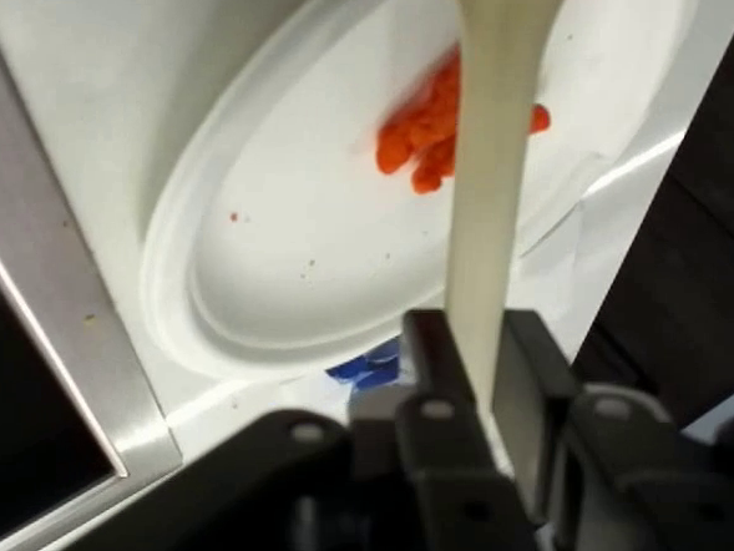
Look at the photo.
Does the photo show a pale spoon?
yes
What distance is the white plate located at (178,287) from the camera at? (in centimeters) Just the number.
17.8
